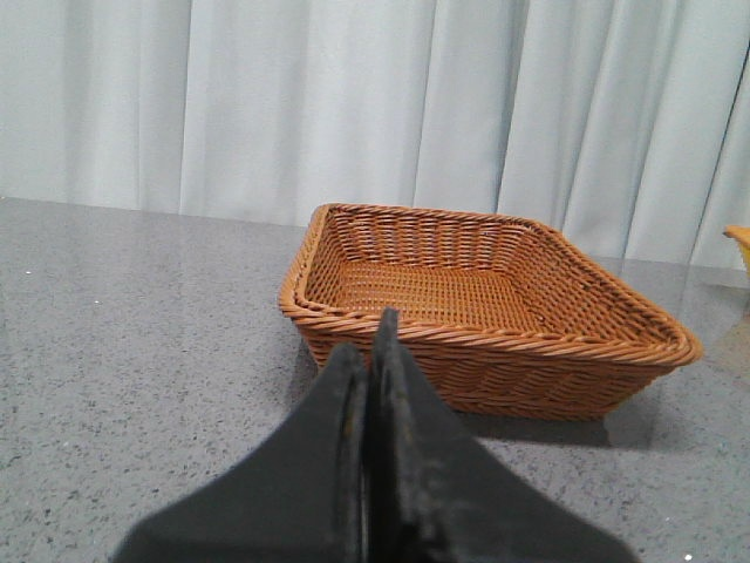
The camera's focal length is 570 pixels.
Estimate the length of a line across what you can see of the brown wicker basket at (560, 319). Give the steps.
Real size: about 23.8 cm
Opposite edges: (280, 293), (689, 332)
Size in the image = sqrt((689 - 280)^2 + (332 - 293)^2) = 411 px
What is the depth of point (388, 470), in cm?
8.2
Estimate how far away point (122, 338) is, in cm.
40.8
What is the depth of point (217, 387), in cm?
35.4
